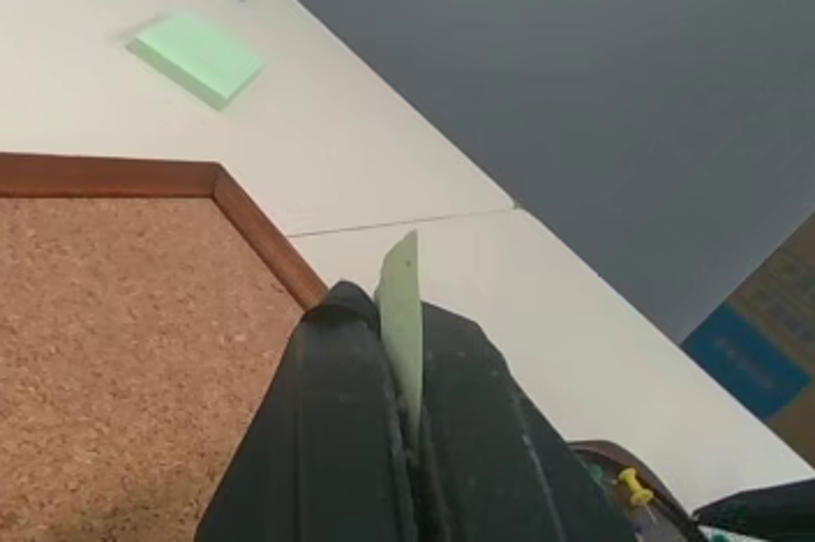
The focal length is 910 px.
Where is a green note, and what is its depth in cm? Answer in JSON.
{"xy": [188, 49], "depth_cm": 45.5}
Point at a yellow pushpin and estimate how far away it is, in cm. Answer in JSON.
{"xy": [642, 499], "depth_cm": 32.5}
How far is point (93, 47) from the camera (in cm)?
40.9
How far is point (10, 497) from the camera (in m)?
0.183
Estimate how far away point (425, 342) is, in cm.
7.9
